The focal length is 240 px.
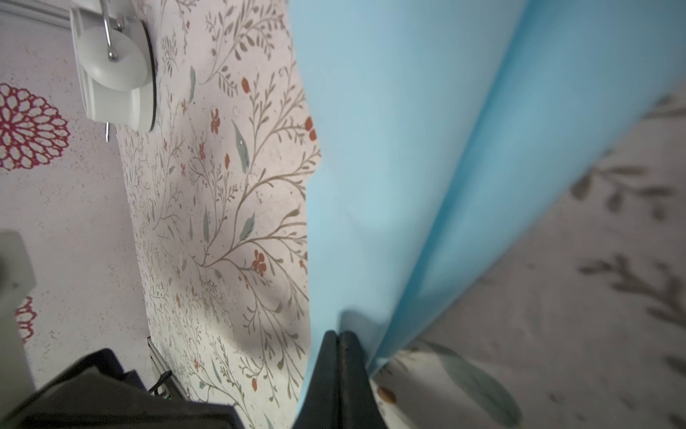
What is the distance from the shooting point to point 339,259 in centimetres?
9.2

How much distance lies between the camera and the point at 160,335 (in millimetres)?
448

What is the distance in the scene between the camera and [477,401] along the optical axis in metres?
0.066

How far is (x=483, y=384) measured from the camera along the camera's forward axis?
6.4 centimetres

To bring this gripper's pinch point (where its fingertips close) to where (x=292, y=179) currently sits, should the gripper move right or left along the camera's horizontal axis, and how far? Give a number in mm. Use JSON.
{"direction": "left", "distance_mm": 22}

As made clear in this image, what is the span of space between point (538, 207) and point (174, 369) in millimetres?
519

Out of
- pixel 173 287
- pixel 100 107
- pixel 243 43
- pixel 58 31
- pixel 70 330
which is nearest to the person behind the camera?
pixel 243 43

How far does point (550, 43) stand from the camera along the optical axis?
47 mm

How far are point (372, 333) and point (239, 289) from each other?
0.118m

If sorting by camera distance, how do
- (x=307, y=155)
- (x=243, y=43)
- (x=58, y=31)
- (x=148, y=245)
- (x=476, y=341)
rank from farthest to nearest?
(x=58, y=31) > (x=148, y=245) > (x=243, y=43) > (x=307, y=155) > (x=476, y=341)

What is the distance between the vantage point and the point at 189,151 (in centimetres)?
20.9

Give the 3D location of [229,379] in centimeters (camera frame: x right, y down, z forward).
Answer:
(-9.7, 13.8, 20.7)

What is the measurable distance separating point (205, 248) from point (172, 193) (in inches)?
3.93

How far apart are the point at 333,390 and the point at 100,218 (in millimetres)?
765

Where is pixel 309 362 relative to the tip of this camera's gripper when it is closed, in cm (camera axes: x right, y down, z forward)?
(-1.5, 2.0, 2.4)

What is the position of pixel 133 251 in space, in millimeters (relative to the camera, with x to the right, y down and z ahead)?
(-527, 102, 604)

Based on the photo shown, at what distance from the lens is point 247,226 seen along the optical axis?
0.150m

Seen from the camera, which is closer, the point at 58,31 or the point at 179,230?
the point at 179,230

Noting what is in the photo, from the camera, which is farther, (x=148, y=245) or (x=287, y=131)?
(x=148, y=245)

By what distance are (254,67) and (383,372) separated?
14.1 cm

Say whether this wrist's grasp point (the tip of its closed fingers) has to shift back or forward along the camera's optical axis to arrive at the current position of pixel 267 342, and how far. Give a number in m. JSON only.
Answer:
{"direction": "forward", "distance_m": 0.055}

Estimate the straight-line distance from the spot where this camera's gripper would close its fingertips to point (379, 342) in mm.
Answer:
19

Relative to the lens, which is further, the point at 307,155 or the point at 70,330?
the point at 70,330

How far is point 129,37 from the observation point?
0.237 meters

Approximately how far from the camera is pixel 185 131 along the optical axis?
208 mm

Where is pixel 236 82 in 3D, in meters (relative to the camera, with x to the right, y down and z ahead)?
(-0.060, -0.068, 0.137)

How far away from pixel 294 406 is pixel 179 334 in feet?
0.917
